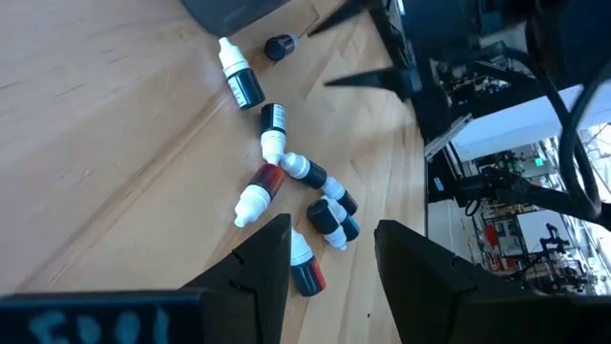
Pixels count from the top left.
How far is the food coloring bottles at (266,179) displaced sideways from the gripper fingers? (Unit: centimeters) left by 3.6
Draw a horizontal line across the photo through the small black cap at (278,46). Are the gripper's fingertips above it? no
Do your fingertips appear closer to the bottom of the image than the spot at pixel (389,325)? no
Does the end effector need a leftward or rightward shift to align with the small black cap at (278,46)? left
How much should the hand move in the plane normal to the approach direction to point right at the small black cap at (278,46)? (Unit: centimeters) left by 3.5 and up by 6.8
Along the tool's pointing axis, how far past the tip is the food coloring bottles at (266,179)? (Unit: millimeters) 82
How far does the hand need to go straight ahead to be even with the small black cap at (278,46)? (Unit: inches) 6.8
